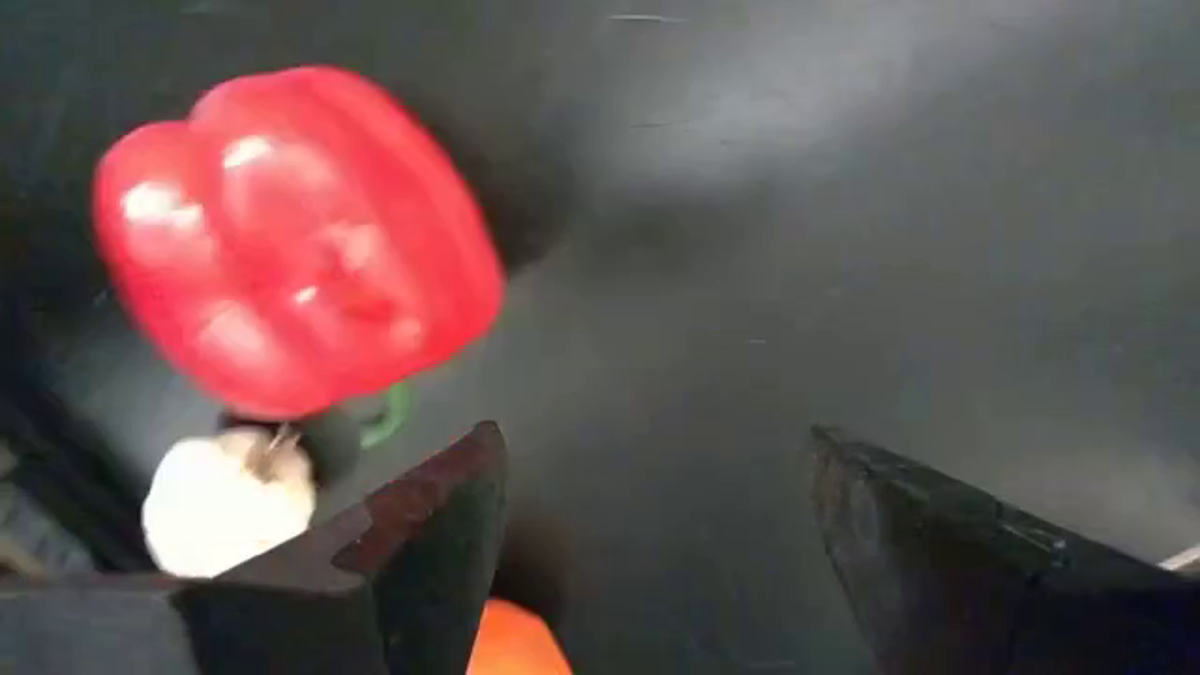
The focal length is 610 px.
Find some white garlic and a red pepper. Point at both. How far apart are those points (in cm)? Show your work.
White garlic: pixel (227, 505), depth ≈ 18.0 cm
Red pepper: pixel (302, 233), depth ≈ 12.5 cm
Offset in the image plane ≈ 8.7 cm
Depth offset = 18.0 − 12.5 = 5.5 cm
Distance = √(offset in the image plane² + depth offset²) = √(8.7² + 5.5²) = 10.3 cm
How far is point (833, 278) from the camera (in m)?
0.207
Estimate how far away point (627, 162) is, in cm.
19.0
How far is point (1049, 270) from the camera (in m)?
0.213
